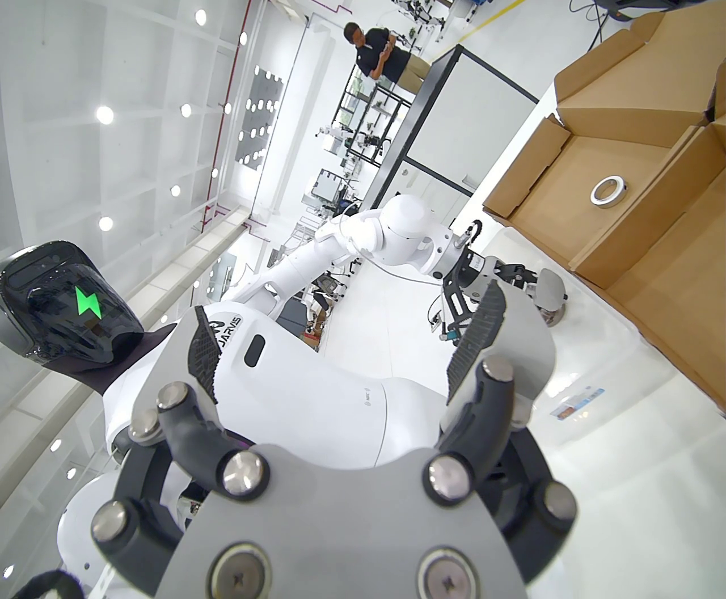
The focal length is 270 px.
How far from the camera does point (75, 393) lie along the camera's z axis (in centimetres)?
403.3

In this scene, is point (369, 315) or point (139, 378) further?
point (369, 315)

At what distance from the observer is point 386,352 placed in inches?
114.25

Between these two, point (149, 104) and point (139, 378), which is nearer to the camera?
point (139, 378)

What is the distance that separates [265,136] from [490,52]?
509.6 centimetres

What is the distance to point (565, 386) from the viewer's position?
0.359m

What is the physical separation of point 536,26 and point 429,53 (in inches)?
135.86

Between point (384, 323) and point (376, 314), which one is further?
point (376, 314)

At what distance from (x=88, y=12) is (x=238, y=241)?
445.8 cm

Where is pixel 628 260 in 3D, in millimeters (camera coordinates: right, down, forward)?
(368, -41, 328)

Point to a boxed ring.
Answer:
(607, 189)

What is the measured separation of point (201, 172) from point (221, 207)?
36.45 inches

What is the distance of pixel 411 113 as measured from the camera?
1.045 metres

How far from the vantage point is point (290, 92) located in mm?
5966

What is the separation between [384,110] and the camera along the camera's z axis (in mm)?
4959

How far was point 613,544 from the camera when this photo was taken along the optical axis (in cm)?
24.1

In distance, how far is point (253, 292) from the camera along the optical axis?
1.983ft

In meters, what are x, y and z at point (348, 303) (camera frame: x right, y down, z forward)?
(-0.016, 0.230, 5.198)
